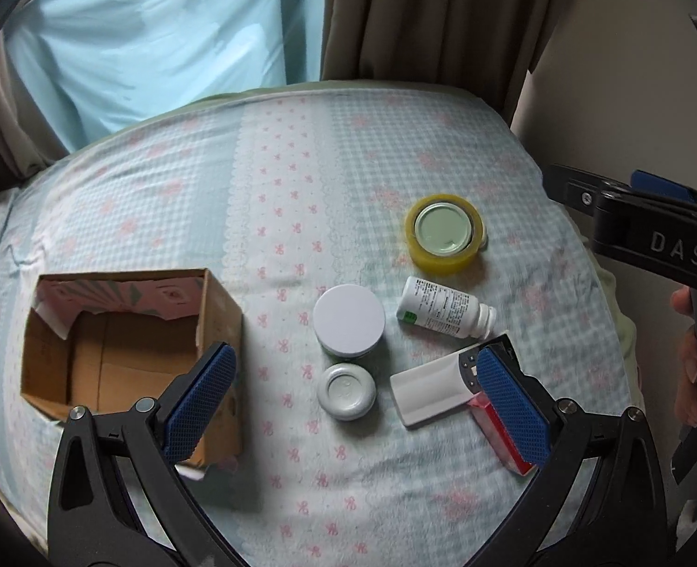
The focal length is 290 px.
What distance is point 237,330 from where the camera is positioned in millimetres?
307

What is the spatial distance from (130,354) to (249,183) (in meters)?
0.32

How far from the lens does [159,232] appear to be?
15.16 inches

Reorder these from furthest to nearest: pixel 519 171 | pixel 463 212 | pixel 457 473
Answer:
pixel 519 171
pixel 463 212
pixel 457 473

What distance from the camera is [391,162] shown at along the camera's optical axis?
0.46 m

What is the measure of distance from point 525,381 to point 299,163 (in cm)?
46.0

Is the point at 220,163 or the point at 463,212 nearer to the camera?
the point at 463,212

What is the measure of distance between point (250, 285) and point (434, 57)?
72.9 cm

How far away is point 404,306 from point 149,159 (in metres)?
0.59

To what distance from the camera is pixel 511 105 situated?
2.008ft

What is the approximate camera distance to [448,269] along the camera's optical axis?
1.122ft

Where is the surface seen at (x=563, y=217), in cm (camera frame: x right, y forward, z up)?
(39.9, 41.1, 11.7)

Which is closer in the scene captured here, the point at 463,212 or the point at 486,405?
the point at 486,405

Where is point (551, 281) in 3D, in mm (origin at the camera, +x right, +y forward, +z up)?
(307, 355, -2)

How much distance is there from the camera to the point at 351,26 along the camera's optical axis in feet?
1.62

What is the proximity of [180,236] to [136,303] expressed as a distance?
13.8 centimetres

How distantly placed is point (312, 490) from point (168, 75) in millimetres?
1138

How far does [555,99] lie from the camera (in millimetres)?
492

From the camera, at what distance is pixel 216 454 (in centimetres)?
20.1

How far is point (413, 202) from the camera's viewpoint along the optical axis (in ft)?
1.37

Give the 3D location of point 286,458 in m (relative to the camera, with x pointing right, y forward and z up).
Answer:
(-0.066, 0.256, -0.186)

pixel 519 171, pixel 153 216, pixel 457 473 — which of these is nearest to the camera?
pixel 457 473
